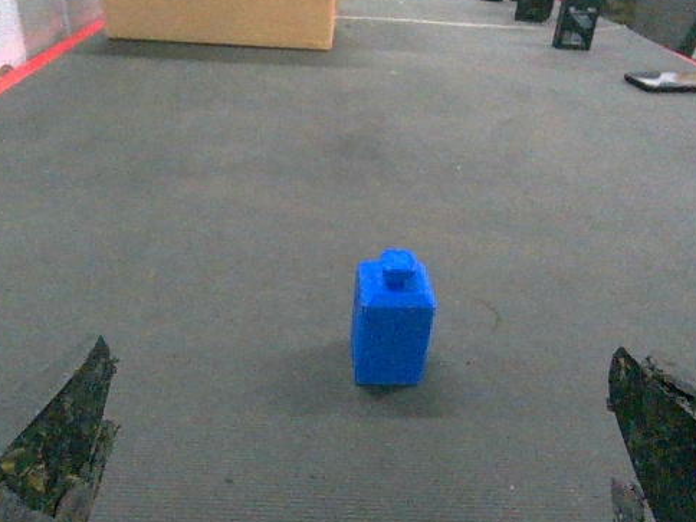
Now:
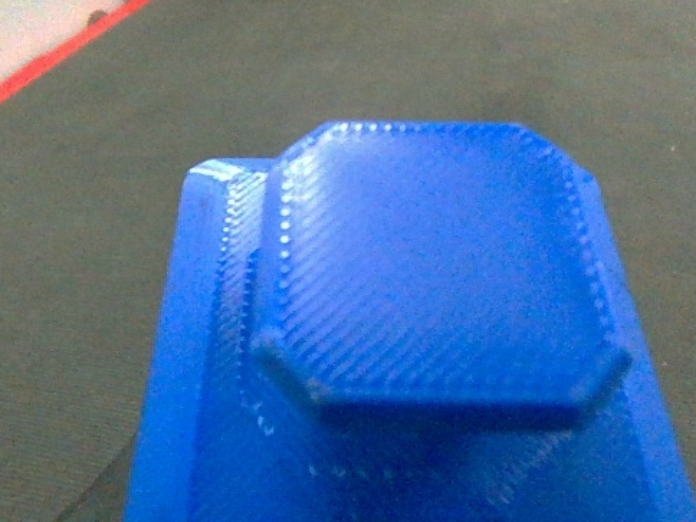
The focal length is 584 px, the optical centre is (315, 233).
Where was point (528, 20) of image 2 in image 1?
[368, 86]
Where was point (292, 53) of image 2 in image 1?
[189, 104]
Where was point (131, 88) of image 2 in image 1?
[56, 126]
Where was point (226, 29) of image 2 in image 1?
[129, 84]
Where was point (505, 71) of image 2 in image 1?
[352, 120]
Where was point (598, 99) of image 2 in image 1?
[415, 139]
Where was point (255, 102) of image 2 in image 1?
[165, 138]
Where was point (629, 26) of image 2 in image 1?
[437, 93]
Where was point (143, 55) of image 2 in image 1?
[59, 101]
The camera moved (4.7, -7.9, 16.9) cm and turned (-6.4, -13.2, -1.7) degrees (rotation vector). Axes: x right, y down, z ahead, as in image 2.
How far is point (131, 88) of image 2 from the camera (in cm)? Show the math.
Match in image 1: (56, 126)
Lens distortion: small
Without the rotation = (56, 126) rotated by (6.4, 13.2, 1.7) degrees = (204, 61)
Disparity in x = 204 - 131 = 73 px
Pixels from centre = 204 - 315 = -111 px
Depth = (focal length · move right - pixels from centre · move ahead) / disparity = (584 · 4.7 - (-111) · 16.9) / 73 = (2744.8 - (-1875.9)) / 73 = 4620.7 / 73 = 63.3 cm
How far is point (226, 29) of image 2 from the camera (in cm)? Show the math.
Match in image 1: (129, 84)
Lens distortion: small
Without the rotation = (129, 84) rotated by (6.4, 13.2, 1.7) degrees = (271, 17)
Disparity in x = 271 - 226 = 45 px
Pixels from centre = 271 - 315 = -44 px
Depth = (focal length · move right - pixels from centre · move ahead) / disparity = (584 · 4.7 - (-44) · 16.9) / 45 = (2744.8 - (-743.6)) / 45 = 3488.4 / 45 = 77.5 cm
